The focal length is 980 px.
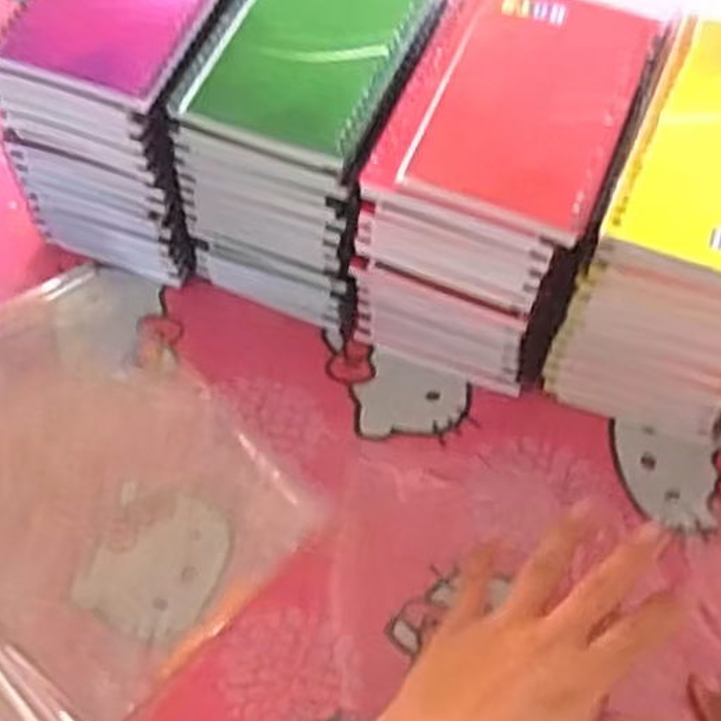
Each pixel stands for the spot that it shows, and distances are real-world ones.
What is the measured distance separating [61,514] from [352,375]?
17.1 centimetres

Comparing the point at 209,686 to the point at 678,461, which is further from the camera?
the point at 678,461

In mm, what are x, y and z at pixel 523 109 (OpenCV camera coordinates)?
(72, -112, 447)

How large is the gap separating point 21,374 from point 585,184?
1.034ft

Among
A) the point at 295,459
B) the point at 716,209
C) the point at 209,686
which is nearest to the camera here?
the point at 716,209

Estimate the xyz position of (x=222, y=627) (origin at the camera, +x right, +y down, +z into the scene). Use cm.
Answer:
(-6.7, 13.1, 47.1)

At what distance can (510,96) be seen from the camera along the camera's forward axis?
45.0cm

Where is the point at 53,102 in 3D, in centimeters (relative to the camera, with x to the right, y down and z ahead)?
(-14.5, -12.2, 46.0)

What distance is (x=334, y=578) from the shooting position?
0.477 metres

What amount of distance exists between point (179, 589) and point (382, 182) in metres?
0.222

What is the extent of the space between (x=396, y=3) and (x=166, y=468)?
26.0 centimetres

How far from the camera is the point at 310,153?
442 millimetres

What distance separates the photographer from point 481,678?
0.382 meters

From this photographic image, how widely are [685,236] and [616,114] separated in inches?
2.88

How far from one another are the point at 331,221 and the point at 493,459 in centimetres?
15.1

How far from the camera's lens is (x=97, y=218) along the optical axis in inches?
21.15

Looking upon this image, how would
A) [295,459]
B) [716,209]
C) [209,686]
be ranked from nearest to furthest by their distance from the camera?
[716,209], [209,686], [295,459]

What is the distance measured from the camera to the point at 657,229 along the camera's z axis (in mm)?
406

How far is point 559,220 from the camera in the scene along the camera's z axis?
0.417 metres

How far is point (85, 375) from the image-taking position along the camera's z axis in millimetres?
537

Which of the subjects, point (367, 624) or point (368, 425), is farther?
point (368, 425)

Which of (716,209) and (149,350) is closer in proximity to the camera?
(716,209)

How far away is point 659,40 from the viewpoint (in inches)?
18.01
